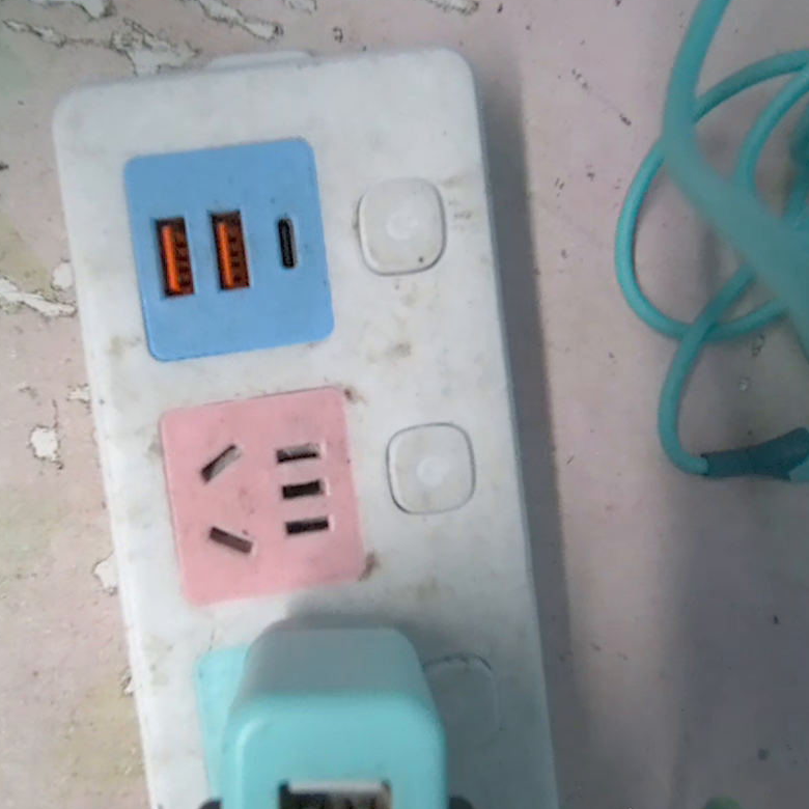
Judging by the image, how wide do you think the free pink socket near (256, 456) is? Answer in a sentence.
The free pink socket near (256, 456) is roughly 3.2 centimetres across.

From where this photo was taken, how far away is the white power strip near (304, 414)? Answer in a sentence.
The distance between the lens and the white power strip near (304, 414) is 12.2 centimetres.

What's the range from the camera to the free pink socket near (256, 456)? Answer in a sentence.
From the lens, the free pink socket near (256, 456) is about 12.1 centimetres away.

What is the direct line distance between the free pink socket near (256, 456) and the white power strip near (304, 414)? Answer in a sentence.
Between the free pink socket near (256, 456) and the white power strip near (304, 414), the distance is 1.1 centimetres.

